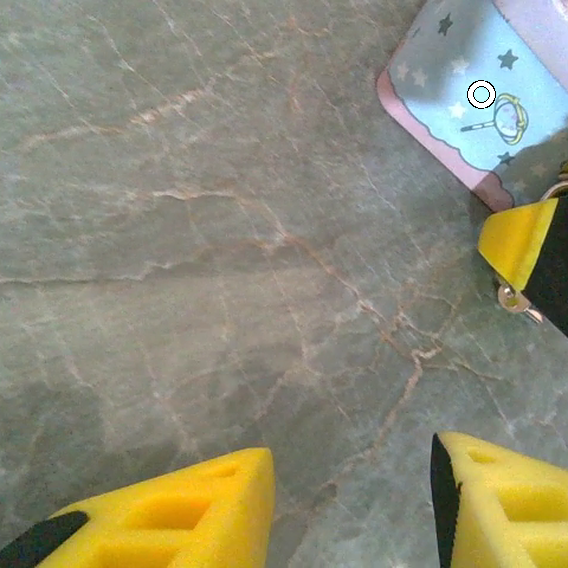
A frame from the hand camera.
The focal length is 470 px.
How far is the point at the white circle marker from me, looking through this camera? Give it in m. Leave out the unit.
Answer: 0.171
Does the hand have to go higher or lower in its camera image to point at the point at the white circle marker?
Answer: up
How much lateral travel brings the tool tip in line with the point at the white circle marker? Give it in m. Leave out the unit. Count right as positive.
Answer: 0.047
